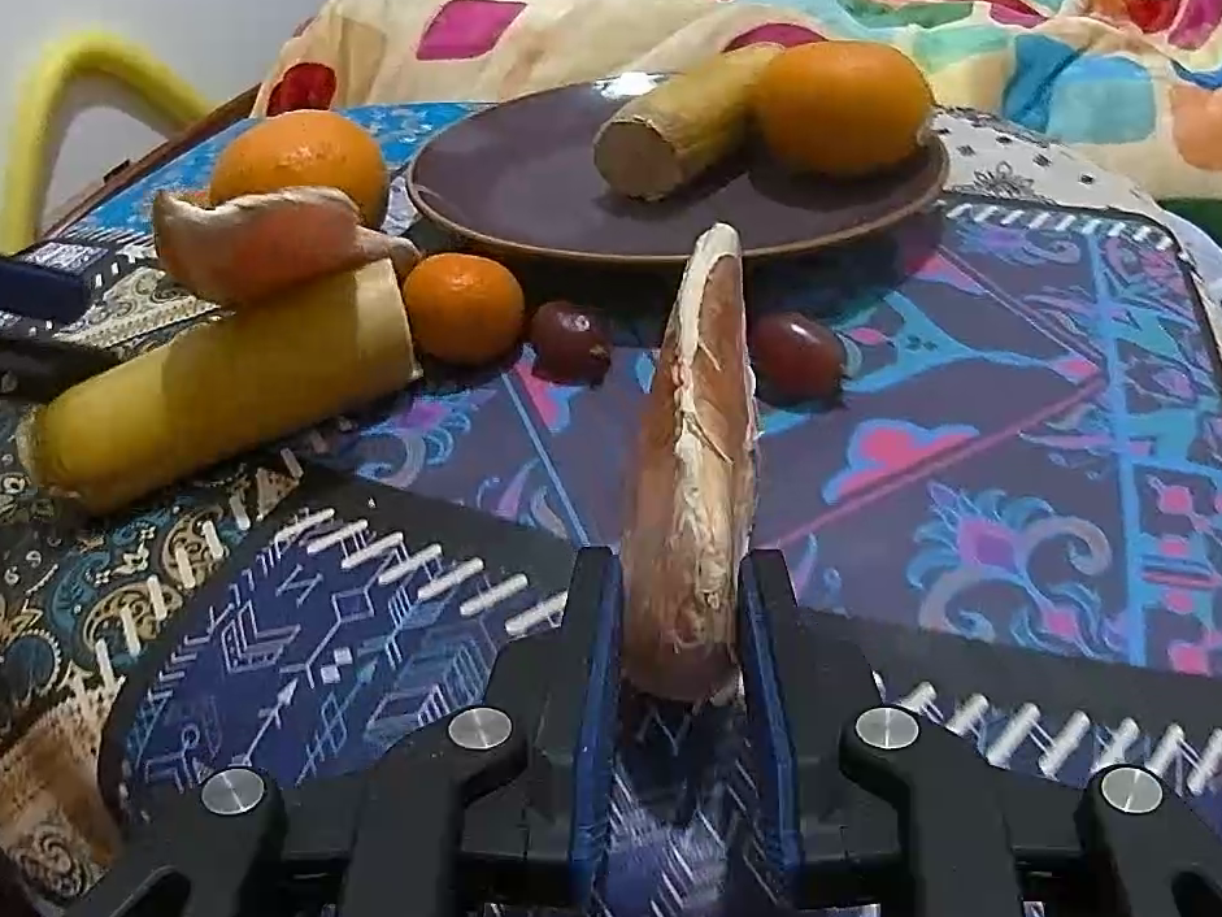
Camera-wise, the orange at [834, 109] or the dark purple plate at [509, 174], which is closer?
The nearer one is the orange.
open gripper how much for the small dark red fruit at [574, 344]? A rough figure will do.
About 2cm across.
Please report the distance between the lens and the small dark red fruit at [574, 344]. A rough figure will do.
Roughly 20cm.
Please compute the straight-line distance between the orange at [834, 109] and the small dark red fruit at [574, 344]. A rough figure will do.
Straight line: 13cm.
